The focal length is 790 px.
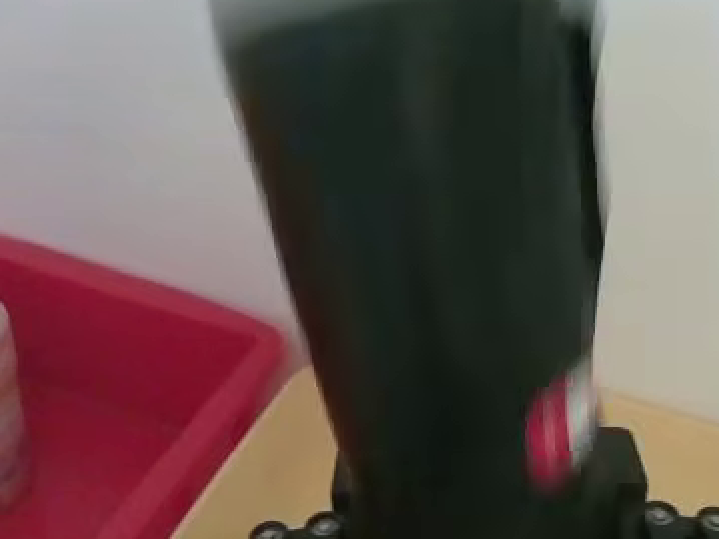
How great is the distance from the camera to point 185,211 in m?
0.33

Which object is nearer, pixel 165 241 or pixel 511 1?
pixel 511 1

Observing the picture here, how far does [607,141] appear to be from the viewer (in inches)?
10.09

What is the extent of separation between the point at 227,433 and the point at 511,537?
0.567ft

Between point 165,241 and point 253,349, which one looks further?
point 165,241

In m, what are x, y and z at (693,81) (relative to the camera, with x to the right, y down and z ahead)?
(0.105, -0.059, 0.237)

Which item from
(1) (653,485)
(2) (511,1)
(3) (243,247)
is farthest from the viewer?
(3) (243,247)

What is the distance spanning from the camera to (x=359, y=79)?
0.305ft

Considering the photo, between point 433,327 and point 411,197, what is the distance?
0.061 feet

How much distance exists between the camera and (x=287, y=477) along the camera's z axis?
29.4 centimetres

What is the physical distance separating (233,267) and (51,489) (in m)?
0.12

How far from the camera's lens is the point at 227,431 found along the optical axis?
283 millimetres

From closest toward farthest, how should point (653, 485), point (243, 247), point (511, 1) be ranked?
point (511, 1), point (653, 485), point (243, 247)

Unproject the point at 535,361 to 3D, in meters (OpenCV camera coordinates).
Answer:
(0.026, 0.013, 0.112)

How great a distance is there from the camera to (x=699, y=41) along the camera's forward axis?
0.23 meters

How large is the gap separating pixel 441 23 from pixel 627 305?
0.711 ft

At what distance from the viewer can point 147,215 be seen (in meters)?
0.34

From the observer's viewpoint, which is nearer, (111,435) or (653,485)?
(653,485)

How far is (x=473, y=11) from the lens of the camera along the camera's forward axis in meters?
0.09

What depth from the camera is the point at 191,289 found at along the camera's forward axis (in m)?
0.35

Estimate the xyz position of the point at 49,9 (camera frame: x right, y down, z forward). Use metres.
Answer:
(-0.113, -0.096, 0.307)

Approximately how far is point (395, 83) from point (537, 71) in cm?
1.8
